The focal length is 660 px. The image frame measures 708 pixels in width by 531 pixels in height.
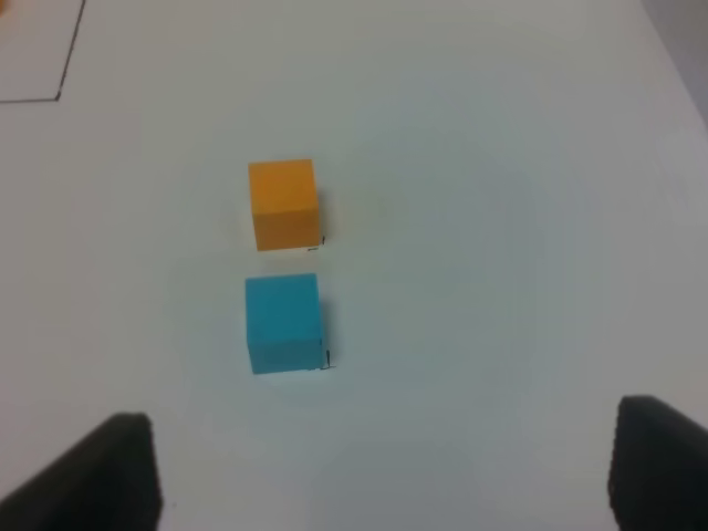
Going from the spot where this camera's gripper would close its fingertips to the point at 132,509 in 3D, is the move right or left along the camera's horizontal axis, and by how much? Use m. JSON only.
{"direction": "left", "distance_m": 0.042}

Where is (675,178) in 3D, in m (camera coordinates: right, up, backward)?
(0.226, 0.063, -0.470)

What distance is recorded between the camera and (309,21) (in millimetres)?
559

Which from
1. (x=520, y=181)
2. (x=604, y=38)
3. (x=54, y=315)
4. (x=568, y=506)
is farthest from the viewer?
(x=604, y=38)

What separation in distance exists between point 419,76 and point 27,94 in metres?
0.295

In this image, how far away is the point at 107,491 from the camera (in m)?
0.106

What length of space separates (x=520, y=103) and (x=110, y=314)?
1.088ft

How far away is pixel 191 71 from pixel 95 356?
246 mm

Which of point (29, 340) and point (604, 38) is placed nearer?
point (29, 340)

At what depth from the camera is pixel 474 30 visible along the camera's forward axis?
55.9 cm

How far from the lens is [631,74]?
53.2 centimetres

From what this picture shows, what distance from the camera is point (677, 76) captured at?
0.531 m

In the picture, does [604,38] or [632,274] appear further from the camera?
[604,38]

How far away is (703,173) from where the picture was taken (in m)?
0.473

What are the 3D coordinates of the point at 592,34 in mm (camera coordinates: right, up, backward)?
(200, 195, -559)

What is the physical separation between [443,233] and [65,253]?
24.0 centimetres

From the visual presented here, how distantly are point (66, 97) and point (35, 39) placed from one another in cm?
7.6

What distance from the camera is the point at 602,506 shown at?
341mm

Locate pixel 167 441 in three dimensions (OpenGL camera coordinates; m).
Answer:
(-0.097, -0.091, -0.355)

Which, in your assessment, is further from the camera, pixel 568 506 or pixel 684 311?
pixel 684 311

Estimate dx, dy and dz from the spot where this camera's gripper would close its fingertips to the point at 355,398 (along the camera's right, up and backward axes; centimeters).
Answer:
(-0.2, -4.1, -25.2)

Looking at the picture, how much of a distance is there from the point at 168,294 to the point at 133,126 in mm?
149

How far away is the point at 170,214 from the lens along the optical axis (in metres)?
0.441

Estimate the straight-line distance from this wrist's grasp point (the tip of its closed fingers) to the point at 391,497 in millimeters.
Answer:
238

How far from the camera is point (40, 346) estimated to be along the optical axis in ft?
1.262

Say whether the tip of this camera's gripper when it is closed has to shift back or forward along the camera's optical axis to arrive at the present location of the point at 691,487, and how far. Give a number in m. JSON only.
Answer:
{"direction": "back", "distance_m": 0.021}

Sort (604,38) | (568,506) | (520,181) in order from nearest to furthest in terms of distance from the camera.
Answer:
(568,506) → (520,181) → (604,38)
